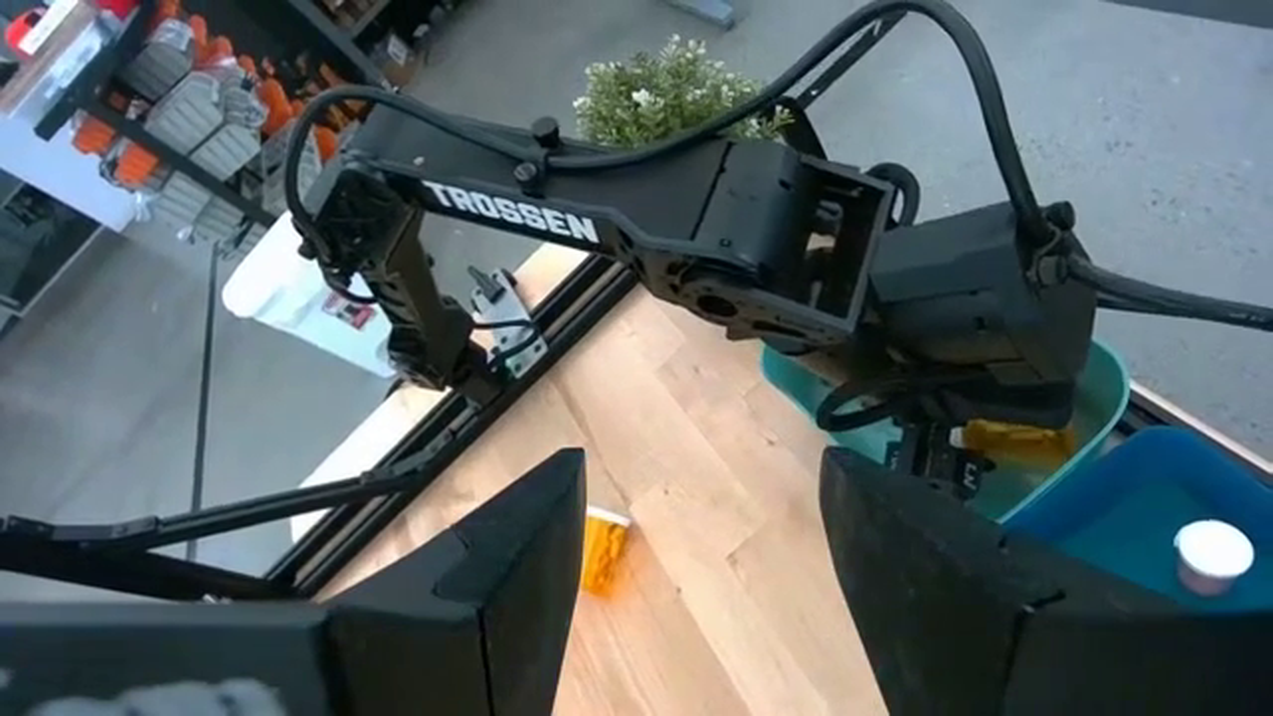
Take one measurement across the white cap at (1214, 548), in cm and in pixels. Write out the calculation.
Physical size ~ 2.5 cm
Edge pixels: (1206, 574), (1222, 523)
Size in the image = sqrt((1222 - 1206)**2 + (574 - 523)**2) = 53 px
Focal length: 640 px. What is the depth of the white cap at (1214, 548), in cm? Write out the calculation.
Depth = focal length * physical size / size in the image = 640 * 2.5 / 53 = 30.2 cm
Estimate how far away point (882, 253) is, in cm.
26.1
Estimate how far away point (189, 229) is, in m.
2.33
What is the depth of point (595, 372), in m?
0.68
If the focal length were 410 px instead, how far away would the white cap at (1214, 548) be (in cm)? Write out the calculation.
Depth = focal length * physical size / size in the image = 410 * 2.5 / 53 = 19.3 cm
